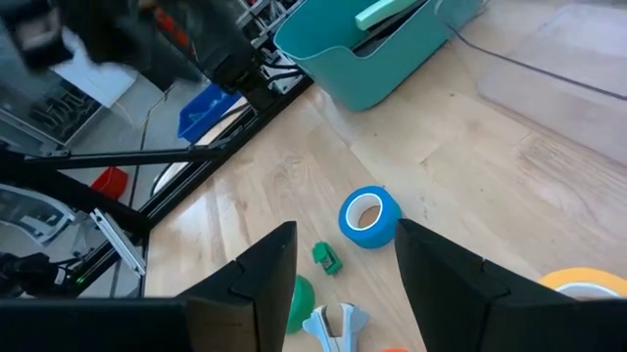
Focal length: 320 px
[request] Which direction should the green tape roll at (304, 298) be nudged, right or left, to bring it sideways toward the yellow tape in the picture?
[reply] Right
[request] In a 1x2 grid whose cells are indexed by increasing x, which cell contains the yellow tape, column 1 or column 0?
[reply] Column 1
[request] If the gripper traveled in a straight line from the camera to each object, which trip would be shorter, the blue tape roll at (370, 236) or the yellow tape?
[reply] The yellow tape
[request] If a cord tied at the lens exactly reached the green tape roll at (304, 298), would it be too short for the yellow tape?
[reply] No
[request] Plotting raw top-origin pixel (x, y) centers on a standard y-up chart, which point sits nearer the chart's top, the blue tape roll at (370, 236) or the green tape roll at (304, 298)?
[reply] The green tape roll
